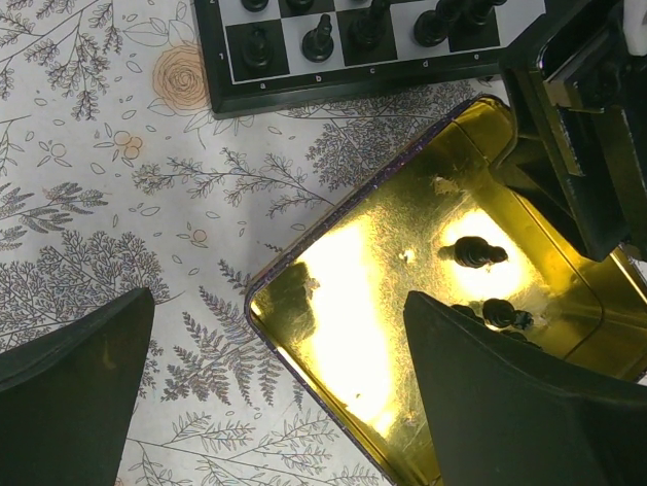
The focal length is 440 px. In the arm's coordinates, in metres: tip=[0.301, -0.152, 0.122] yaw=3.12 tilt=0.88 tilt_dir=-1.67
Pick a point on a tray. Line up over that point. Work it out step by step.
Tray: at (325, 300)
Where the gripper would land: (268, 282)
Offset right in the image ≈ 0.037 m
Offset up in the image ≈ -0.013 m
Image right, in the arm's axes = (cos(yaw), sin(yaw)) = (cos(3.12), sin(3.12)) = (-1.000, 0.022)
Image up, in the arm's axes = (-sin(yaw), cos(yaw)) = (-0.022, -1.000)
Move = offset right × image right + offset up × image up = 0.037 × (-1.000, 0.022) + (-0.013) × (-0.022, -1.000) = (-0.037, 0.014) m
New position = tip + move = (0.301, -0.152) + (-0.037, 0.014) = (0.264, -0.138) m
Distance to move = √((-0.037)² + 0.014²) = 0.040 m
Lined up before moving (within 0.02 m)? 0.040 ≥ 0.02, so no
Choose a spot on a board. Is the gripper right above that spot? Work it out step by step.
Board: at (401, 64)
Where the gripper would land: (268, 282)
Offset right in the image ≈ 0.077 m
Offset up in the image ≈ 0.124 m
Image right, in the arm's axes = (cos(yaw), sin(yaw)) = (cos(3.12), sin(3.12)) = (-1.000, 0.022)
Image up, in the arm's axes = (-sin(yaw), cos(yaw)) = (-0.022, -1.000)
Move = offset right × image right + offset up × image up = 0.077 × (-1.000, 0.022) + 0.124 × (-0.022, -1.000) = (-0.080, -0.122) m
New position = tip + move = (0.301, -0.152) + (-0.080, -0.122) = (0.221, -0.274) m
Distance to move = √((-0.080)² + (-0.122)²) = 0.146 m
Lined up (within 0.02 m)? 0.146 ≥ 0.02, so no
